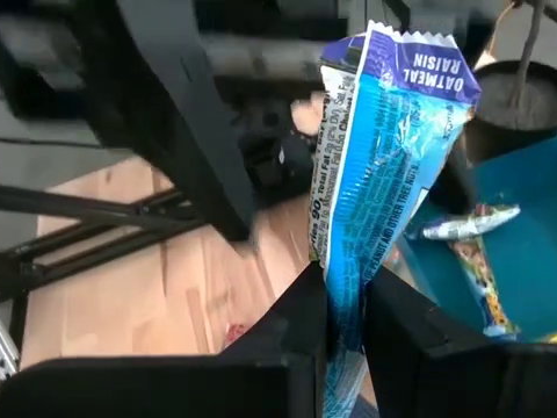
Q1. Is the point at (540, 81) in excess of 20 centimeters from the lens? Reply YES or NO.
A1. YES.

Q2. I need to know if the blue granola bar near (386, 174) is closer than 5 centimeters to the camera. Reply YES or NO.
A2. NO.

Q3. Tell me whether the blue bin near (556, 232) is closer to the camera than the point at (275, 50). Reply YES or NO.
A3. NO.

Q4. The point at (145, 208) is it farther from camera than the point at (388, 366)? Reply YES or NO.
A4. YES.

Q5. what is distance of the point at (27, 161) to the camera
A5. 210.7 centimeters.

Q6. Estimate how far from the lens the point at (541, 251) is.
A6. 38.7 centimeters.

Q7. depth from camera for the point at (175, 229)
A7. 50.8 centimeters.

